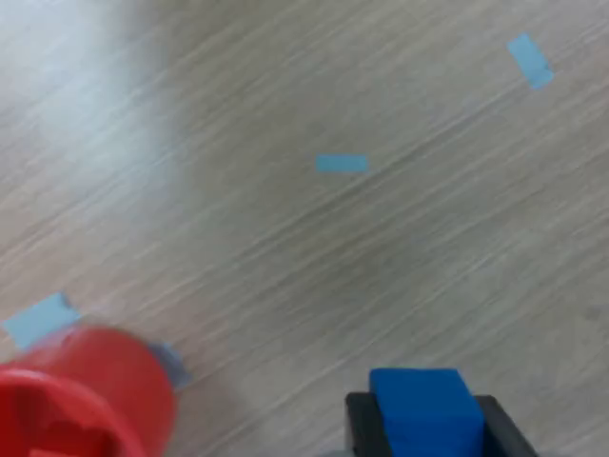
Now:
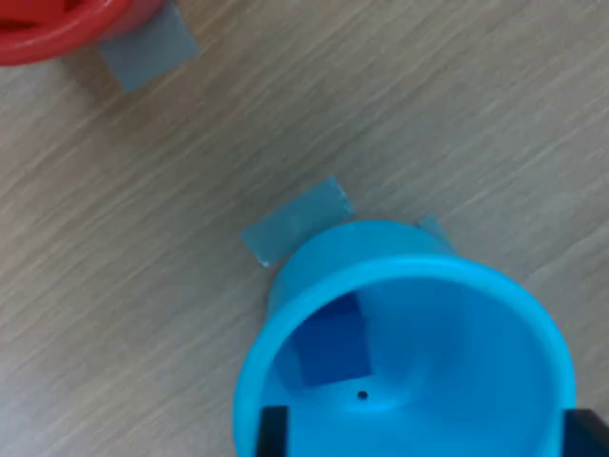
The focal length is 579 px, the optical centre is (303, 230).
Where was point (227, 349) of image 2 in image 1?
out of view
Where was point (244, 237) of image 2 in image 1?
out of view
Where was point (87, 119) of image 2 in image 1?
out of view
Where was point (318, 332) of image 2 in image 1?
out of view
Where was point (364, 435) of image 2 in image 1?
out of view
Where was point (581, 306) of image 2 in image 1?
out of view
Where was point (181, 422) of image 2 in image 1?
out of view
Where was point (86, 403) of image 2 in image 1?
out of view
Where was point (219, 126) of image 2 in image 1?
out of view
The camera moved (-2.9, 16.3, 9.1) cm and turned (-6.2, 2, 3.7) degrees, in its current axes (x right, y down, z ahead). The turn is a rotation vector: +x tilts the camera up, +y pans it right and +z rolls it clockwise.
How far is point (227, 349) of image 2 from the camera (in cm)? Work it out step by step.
Same point in image 1: out of view, so can't triangulate
Depth: about 24.3 cm
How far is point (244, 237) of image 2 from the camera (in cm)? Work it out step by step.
Same point in image 1: out of view, so can't triangulate
Depth: about 23.0 cm
